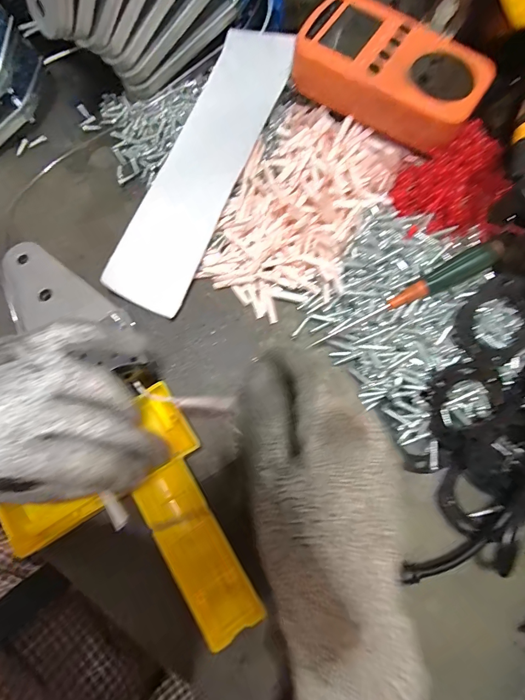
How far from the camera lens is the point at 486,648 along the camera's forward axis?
0.235m

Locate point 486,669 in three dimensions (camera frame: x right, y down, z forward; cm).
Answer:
(13.5, 19.2, 23.1)

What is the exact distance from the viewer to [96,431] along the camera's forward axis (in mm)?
194

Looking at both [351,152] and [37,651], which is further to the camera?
[37,651]

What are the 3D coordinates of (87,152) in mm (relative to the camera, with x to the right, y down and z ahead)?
(-138, -156, 305)

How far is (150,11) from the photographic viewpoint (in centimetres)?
25.8

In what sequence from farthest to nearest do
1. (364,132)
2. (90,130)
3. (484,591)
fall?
(90,130), (364,132), (484,591)

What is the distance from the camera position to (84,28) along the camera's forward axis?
24.4 centimetres

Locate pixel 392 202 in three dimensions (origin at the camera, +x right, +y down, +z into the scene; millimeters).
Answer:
(92, -104, 271)

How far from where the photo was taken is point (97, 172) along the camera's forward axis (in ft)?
0.997

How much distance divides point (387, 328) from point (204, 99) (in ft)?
0.723

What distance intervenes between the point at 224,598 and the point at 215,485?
0.062 metres

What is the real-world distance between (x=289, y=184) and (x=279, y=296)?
8.2cm

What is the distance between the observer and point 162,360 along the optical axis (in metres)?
0.272

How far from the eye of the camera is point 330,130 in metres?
0.281

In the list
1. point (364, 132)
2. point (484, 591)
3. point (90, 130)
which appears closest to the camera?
point (484, 591)

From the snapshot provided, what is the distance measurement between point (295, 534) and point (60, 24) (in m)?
0.315

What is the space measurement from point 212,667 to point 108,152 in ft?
1.197

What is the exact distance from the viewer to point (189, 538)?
0.228m

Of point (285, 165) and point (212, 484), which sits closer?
point (212, 484)

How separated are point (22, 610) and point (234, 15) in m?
0.507

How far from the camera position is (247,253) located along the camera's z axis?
0.282 m
